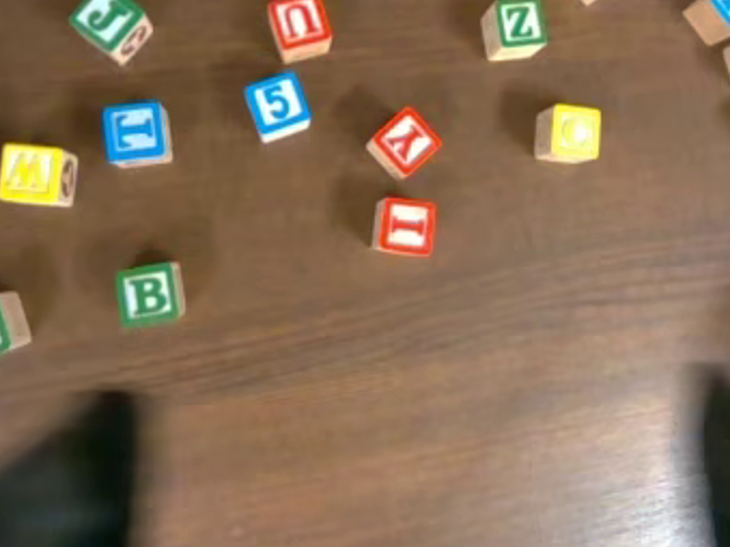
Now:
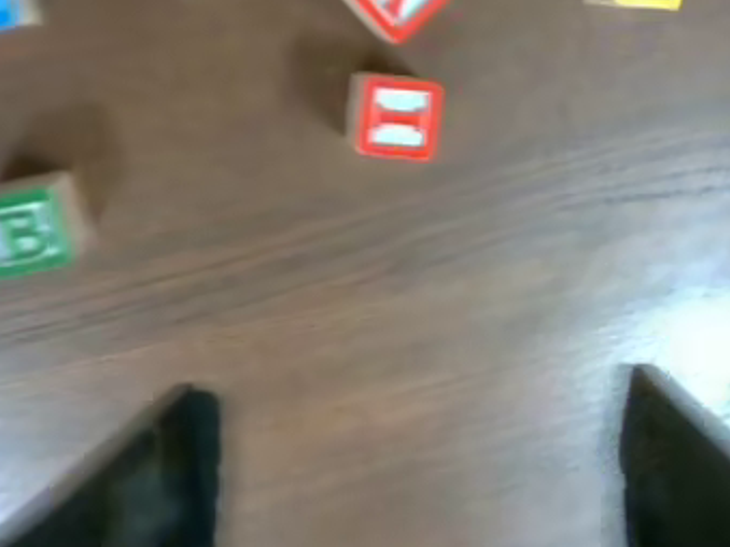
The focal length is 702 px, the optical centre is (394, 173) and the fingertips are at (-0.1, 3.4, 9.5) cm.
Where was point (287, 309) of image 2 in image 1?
[324, 379]
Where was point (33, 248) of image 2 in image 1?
[155, 305]
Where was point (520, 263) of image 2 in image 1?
[501, 353]
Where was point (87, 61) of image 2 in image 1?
[199, 188]
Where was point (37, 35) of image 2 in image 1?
[170, 170]
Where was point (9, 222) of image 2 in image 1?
[142, 285]
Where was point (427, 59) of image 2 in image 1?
[428, 194]
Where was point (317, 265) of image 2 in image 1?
[346, 344]
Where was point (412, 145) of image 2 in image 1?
[417, 245]
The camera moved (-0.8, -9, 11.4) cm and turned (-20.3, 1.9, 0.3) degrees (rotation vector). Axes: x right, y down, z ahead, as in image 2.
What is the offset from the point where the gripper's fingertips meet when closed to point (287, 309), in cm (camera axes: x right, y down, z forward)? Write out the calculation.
Same point in image 1: (324, 379)
Lens distortion: small
Corrected for the turn = (324, 379) rotated by (20.3, -1.9, -0.3) degrees = (304, 125)
Disparity in y = 125 - 309 = -184 px
Pixels from centre = 125 - 173 = -48 px
Depth = (focal length × move down - pixels from centre × move ahead) / disparity = (702 × (-9) - (-48) × 11.4) / (-184) = (-6318 - (-547.2)) / (-184) = -5770.8 / (-184) = 31.4 cm
Right of the camera = (x - centre x) × depth / focal length = (287 - 394) × 31.4 / 702 = -4.8 cm
Down from the camera = (y - centre y) × depth / focal length = (309 - 173) × 31.4 / 702 = 6.1 cm
From the fingertips = (right, down, depth) - fingertips = (-4.8, 6.1, 31.4) - (-0.1, 3.4, 9.5) = (-4.7, 2.7, 21.9) cm
Between the fingers? no
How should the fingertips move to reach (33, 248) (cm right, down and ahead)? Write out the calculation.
Same point in image 1: (155, 305)
Lens distortion: small
Corrected for the turn = (155, 305) rotated by (20.3, -1.9, -0.3) degrees = (129, 55)
Disparity in y = 55 - 248 = -193 px
Pixels from centre = 55 - 173 = -118 px
Depth = (focal length × move down - pixels from centre × move ahead) / disparity = (702 × (-9) - (-118) × 11.4) / (-193) = (-6318 - (-1345.2)) / (-193) = -4972.8 / (-193) = 25.8 cm
Right of the camera = (x - centre x) × depth / focal length = (33 - 394) × 25.8 / 702 = -13.3 cm
Down from the camera = (y - centre y) × depth / focal length = (248 - 173) × 25.8 / 702 = 2.8 cm
From the fingertips = (right, down, depth) - fingertips = (-13.3, 2.8, 25.8) - (-0.1, 3.4, 9.5) = (-13.2, -0.6, 16.3) cm
Between the fingers? no
